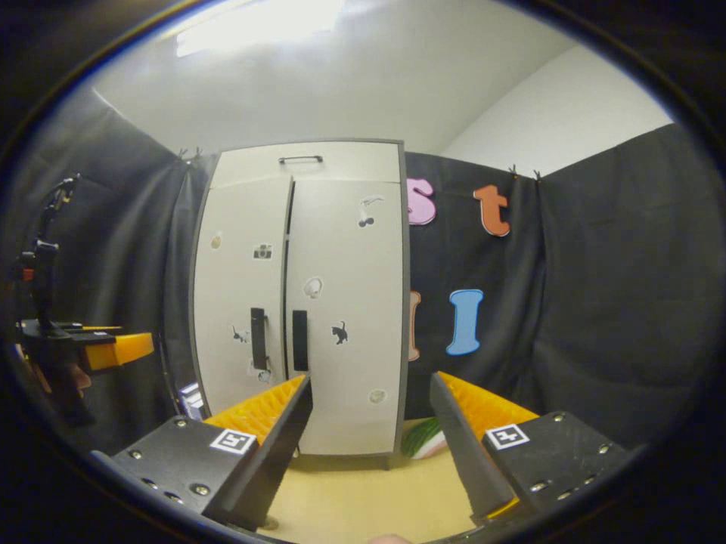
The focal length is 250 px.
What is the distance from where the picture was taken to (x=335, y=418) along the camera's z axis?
0.47 m

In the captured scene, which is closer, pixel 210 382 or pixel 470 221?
pixel 210 382

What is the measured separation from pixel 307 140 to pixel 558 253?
3.808 feet

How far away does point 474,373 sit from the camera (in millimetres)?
902

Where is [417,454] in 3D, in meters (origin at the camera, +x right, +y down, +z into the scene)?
(0.181, 0.697, 0.583)

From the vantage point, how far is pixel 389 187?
21.46 inches

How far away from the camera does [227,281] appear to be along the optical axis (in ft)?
1.58

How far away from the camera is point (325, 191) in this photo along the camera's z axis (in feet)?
1.71

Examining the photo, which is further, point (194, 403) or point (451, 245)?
point (451, 245)

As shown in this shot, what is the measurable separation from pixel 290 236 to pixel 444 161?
2.897 ft

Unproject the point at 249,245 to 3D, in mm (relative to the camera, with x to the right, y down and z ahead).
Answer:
(-248, -66, 490)

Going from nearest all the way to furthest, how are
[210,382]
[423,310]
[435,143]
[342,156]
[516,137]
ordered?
[210,382] < [342,156] < [423,310] < [516,137] < [435,143]

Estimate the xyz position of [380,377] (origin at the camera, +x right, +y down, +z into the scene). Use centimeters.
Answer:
(3.9, 26.6, 49.3)

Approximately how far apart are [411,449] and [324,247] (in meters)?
0.78

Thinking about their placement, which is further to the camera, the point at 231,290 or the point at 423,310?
the point at 423,310

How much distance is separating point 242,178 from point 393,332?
56.8 cm

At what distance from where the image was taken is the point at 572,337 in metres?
0.72

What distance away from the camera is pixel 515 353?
918 millimetres

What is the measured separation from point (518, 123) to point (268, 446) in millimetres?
2111

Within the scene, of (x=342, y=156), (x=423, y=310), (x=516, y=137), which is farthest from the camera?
(x=516, y=137)

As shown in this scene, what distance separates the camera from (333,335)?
18.87 inches

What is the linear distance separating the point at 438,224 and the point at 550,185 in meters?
0.76

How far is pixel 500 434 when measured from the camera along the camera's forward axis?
0.06 m
